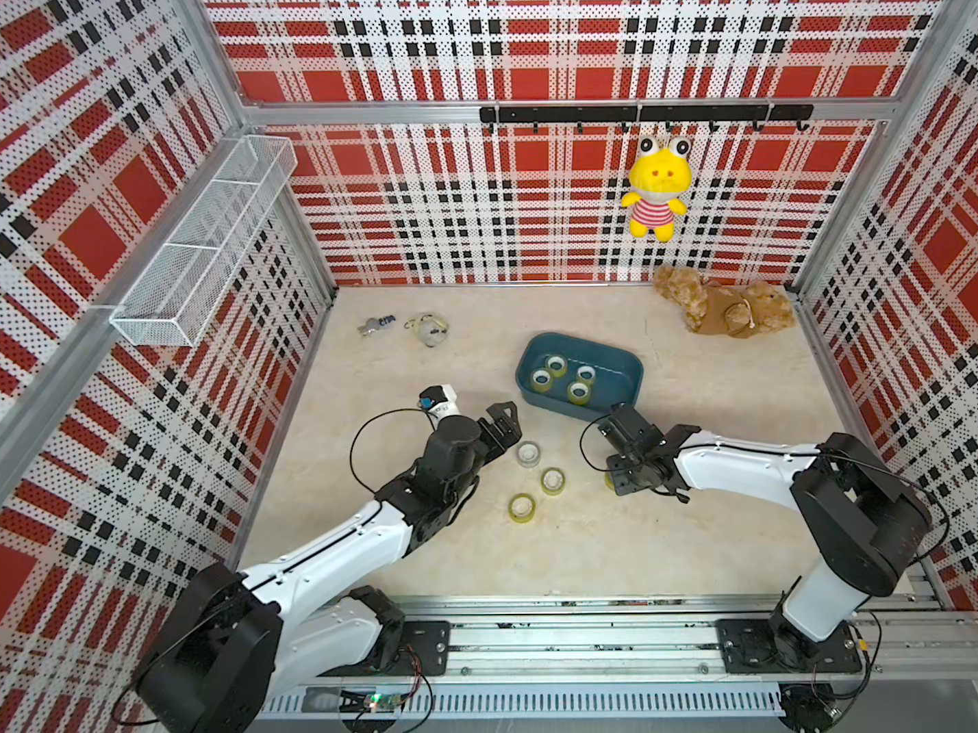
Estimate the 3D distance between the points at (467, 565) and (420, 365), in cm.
43.6
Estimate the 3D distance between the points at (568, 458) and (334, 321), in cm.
64.8
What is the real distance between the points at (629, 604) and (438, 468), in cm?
42.3
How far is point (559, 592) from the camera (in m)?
0.804
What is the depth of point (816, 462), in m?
0.506
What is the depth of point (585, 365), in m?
1.079
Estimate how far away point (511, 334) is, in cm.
114.3
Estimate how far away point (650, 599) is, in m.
0.815
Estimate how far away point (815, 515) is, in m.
0.476
